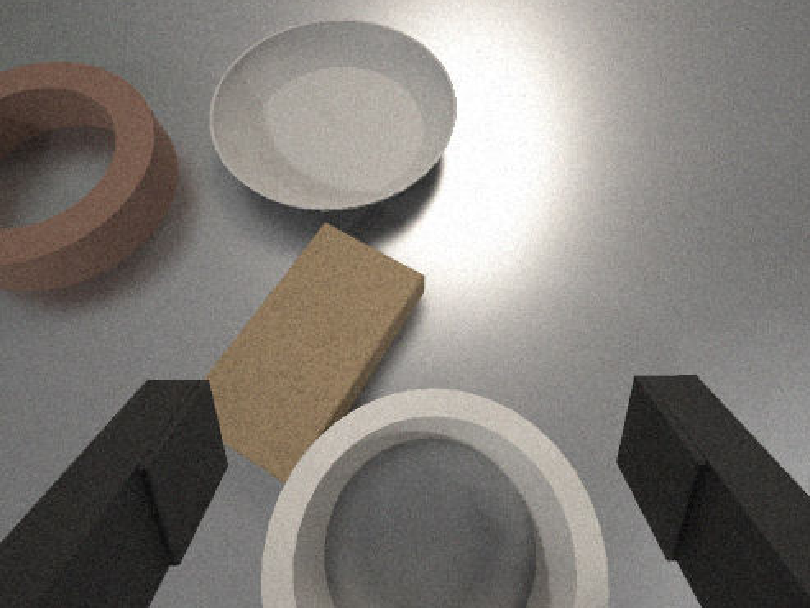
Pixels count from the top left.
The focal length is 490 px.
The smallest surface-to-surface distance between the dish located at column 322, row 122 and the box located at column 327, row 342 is 6mm.
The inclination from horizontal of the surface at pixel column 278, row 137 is 0°.
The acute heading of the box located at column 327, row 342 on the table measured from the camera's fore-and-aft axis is 34°.
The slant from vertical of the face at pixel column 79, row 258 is 0°.
